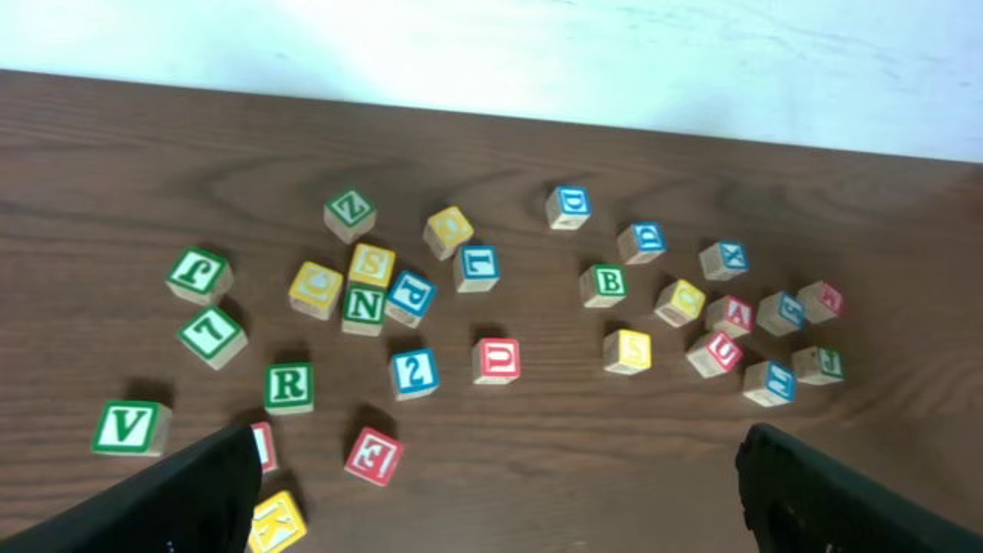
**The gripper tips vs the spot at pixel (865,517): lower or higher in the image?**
higher

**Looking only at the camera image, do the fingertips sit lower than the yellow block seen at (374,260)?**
yes

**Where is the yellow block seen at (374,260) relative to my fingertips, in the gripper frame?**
3.7 inches left, 3.4 inches down and 11.1 inches forward

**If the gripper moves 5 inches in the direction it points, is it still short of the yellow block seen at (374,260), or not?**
yes

